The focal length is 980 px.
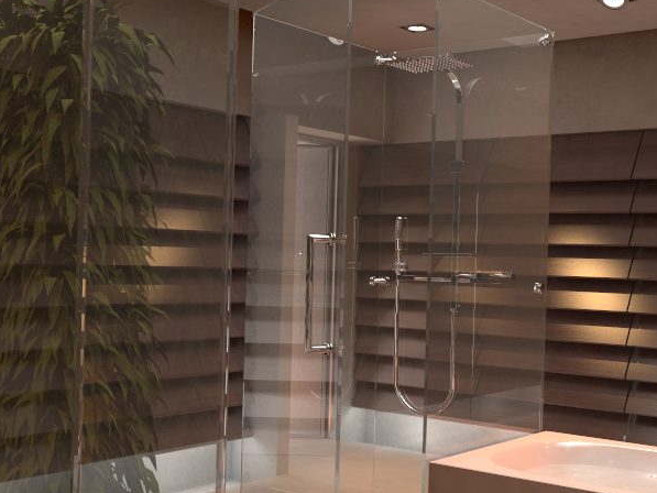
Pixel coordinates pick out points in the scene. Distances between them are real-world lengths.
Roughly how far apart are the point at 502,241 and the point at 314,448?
3.71 ft

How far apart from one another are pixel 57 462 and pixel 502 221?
2461 millimetres

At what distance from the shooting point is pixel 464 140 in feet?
11.8

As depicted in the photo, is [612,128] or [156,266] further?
[612,128]

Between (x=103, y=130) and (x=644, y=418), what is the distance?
450 cm

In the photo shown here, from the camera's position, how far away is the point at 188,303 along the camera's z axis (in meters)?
1.86

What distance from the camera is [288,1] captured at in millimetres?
3680

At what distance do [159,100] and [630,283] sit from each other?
4290 mm

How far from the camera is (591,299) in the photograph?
222 inches

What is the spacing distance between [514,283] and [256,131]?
1.20 m

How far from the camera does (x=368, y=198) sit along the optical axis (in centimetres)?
462

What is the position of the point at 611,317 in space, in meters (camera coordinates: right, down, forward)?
(1.64, 0.41, 5.60)

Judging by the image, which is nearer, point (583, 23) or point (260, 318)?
point (260, 318)

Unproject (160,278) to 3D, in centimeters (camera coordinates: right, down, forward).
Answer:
(-31, 6, 181)

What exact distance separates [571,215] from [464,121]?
7.90ft

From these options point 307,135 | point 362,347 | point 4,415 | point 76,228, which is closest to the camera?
point 76,228

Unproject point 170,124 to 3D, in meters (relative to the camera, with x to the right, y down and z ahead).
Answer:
(-0.29, -0.22, 1.82)

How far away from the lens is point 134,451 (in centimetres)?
177

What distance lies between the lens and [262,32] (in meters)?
3.92

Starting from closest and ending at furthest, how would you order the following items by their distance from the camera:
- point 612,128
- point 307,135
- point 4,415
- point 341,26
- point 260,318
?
1. point 4,415
2. point 341,26
3. point 307,135
4. point 260,318
5. point 612,128

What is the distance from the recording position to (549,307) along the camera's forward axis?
5.77 metres

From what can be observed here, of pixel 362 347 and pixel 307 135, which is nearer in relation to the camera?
pixel 307 135

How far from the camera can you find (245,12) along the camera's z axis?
5.52 meters
